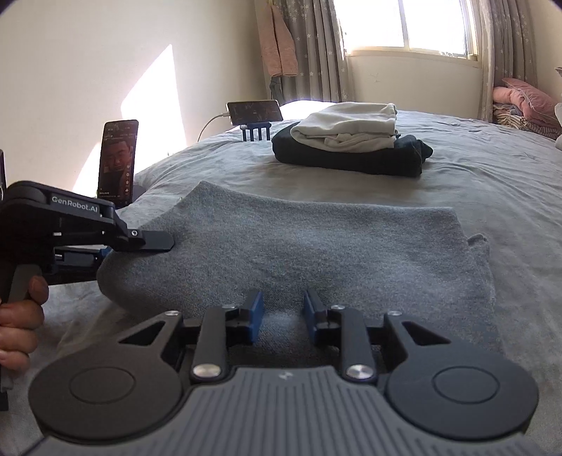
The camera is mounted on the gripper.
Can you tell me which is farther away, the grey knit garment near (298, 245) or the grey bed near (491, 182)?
The grey bed.
